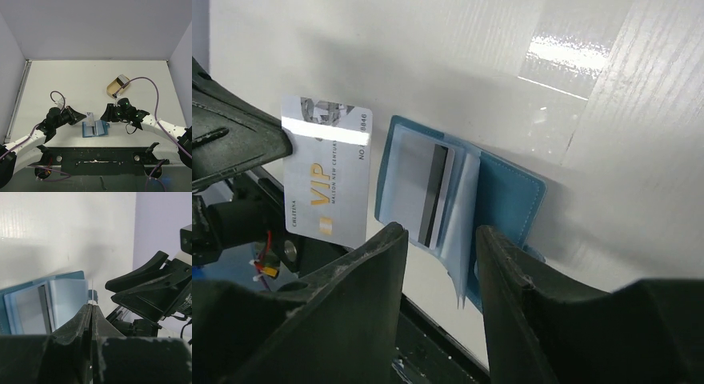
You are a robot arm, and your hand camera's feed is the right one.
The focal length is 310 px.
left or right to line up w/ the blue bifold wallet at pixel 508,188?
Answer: right
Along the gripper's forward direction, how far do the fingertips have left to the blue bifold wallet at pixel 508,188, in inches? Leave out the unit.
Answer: 2.3
